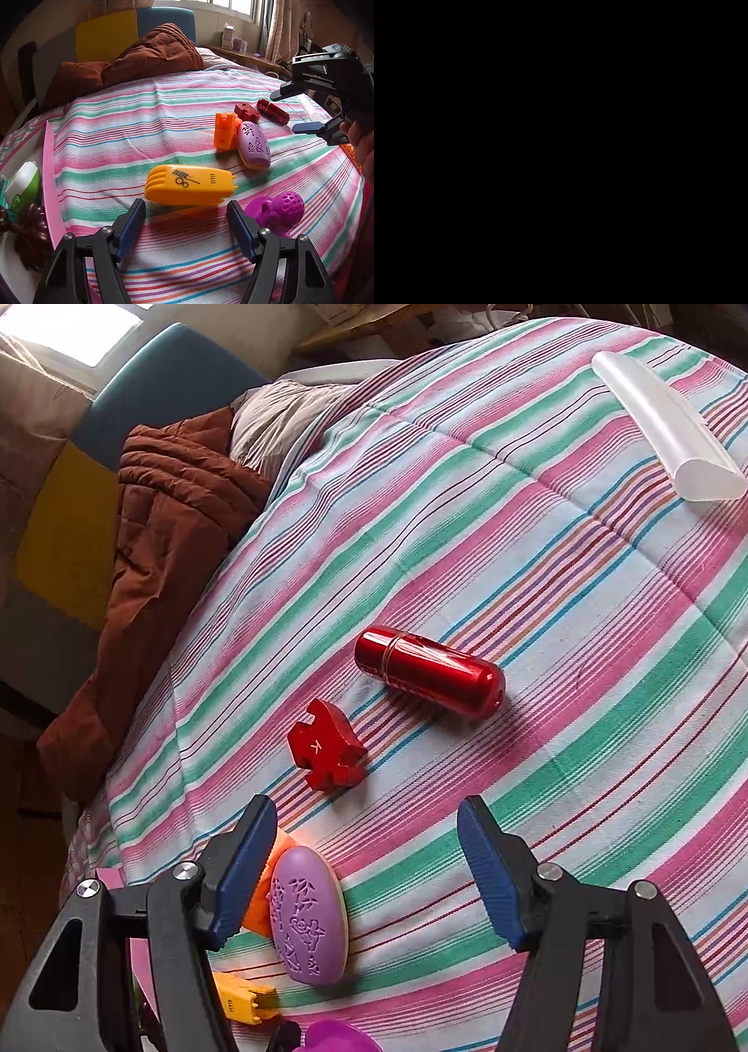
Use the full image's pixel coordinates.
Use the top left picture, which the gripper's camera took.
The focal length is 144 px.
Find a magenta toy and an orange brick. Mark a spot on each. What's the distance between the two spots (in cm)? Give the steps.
Magenta toy: pixel (278, 210), depth ≈ 8.0 cm
Orange brick: pixel (225, 133), depth ≈ 14.7 cm
Offset across the image ≈ 6.8 cm
Depth offset = 14.7 - 8.0 = 6.7 cm
Distance = √(offset across the image² + depth offset²) = √(6.8² + 6.7²) = 9.5 cm
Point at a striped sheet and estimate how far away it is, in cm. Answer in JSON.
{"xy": [131, 121], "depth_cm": 18.8}
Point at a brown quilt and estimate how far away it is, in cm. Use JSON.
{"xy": [149, 53], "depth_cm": 27.9}
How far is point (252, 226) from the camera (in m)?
0.076
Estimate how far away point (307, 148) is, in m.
0.180
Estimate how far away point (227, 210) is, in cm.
10.8
